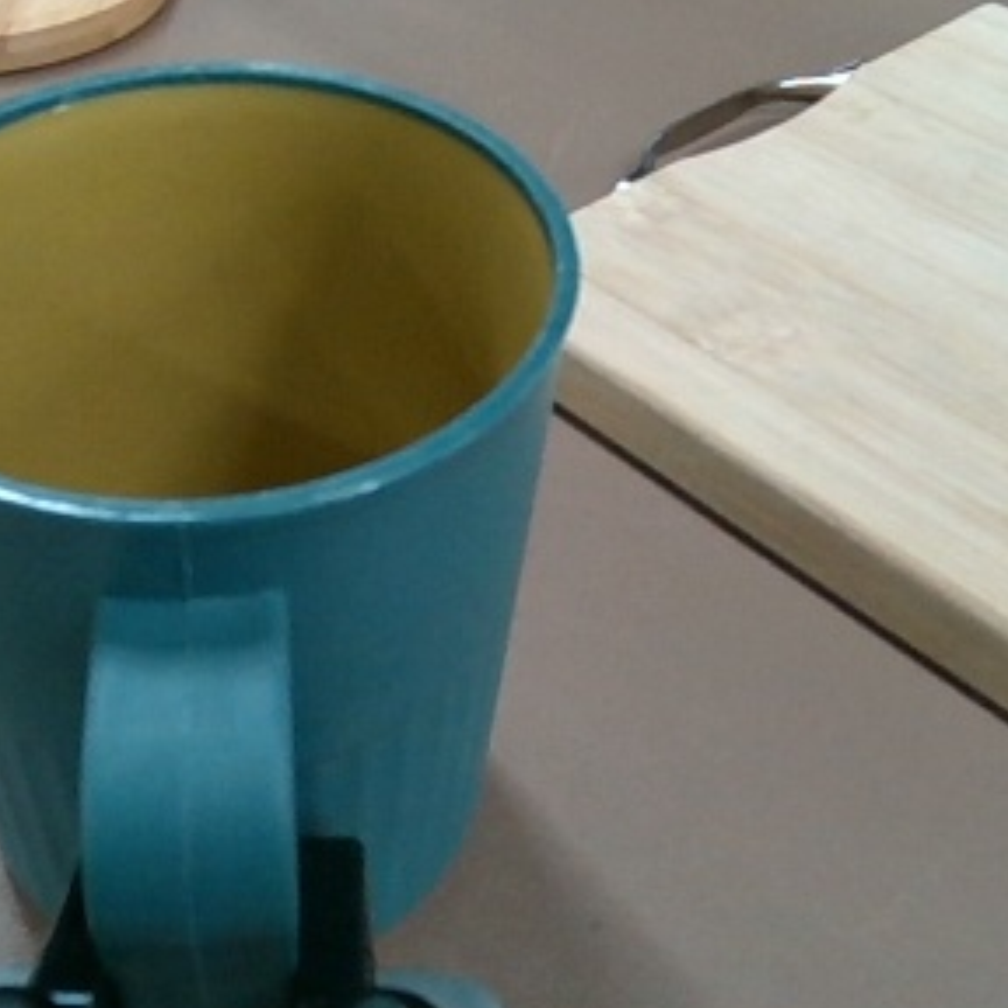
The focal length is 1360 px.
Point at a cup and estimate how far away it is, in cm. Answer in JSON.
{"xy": [190, 341], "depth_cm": 19.8}
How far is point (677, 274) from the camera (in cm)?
29.5
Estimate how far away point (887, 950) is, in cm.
19.8
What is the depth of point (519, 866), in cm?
20.6
